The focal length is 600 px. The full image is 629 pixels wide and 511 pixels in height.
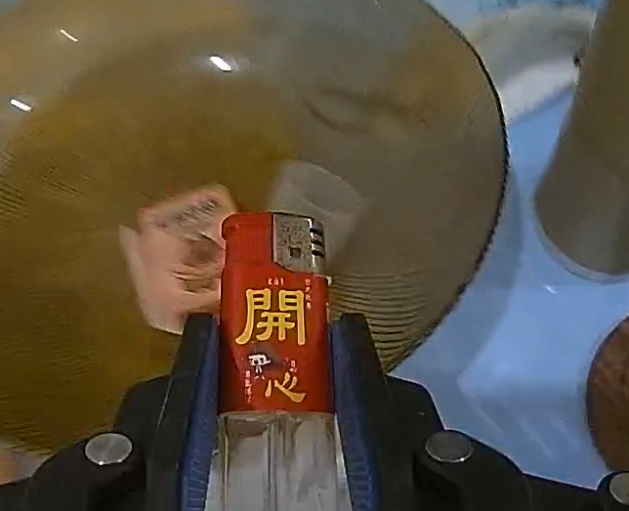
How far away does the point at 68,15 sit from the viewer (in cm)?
27.7

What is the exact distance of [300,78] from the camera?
283mm

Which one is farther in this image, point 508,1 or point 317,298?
point 508,1

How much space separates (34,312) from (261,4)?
7.25 inches

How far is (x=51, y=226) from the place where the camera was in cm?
27.7

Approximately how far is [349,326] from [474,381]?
15.1 cm

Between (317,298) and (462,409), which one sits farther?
(462,409)

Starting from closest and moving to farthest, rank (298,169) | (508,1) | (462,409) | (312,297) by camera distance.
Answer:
(312,297), (462,409), (298,169), (508,1)

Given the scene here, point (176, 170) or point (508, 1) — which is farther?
point (508, 1)

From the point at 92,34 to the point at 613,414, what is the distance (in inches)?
12.11

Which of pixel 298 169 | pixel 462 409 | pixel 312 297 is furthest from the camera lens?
pixel 298 169

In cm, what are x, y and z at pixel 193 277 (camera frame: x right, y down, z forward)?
(-4.8, 1.0, 24.0)

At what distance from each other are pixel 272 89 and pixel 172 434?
231mm

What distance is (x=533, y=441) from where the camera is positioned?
0.751 feet

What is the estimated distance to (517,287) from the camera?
0.884ft

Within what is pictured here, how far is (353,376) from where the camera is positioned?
9.9 centimetres

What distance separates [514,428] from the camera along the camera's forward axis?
0.232m

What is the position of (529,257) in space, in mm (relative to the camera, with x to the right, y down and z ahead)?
(104, 3, 277)

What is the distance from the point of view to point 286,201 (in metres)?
0.267

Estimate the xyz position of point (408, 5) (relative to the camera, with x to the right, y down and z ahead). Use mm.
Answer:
(46, -117, 264)

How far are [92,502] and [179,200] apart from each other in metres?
0.208

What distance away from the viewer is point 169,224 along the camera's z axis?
0.838 feet

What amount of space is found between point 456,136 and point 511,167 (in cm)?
7.8
